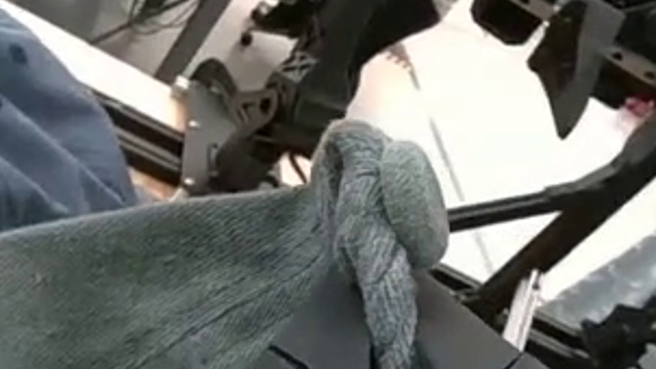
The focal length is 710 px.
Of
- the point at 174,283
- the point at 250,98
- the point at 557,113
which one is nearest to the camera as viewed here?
the point at 174,283

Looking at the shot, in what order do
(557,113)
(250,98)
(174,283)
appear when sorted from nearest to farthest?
(174,283), (557,113), (250,98)

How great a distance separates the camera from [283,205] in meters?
0.128

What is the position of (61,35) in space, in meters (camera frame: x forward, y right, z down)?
(0.801, -0.306, -0.171)

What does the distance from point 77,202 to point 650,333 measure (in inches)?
35.69

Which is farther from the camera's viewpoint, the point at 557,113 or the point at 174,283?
the point at 557,113

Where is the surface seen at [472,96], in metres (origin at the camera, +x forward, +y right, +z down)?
(4.416, 0.900, -0.549)

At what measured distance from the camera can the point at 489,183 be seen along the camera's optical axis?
4.023 meters

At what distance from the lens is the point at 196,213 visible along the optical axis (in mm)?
132

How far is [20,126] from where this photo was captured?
256 mm

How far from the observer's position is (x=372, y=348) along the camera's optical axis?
7.7 centimetres

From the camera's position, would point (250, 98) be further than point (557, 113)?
Yes

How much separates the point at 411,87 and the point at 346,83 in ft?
12.461

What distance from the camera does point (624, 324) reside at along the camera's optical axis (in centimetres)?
98.2

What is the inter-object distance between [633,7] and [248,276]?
0.352 meters

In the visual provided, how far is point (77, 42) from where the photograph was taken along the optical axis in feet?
2.655

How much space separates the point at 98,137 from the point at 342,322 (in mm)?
249

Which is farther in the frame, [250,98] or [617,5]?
[250,98]

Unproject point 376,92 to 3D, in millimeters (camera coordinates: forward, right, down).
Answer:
(4120, 283, -538)

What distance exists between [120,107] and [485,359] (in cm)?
72.2

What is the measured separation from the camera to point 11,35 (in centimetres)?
29.7

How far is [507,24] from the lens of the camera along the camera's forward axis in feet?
1.417
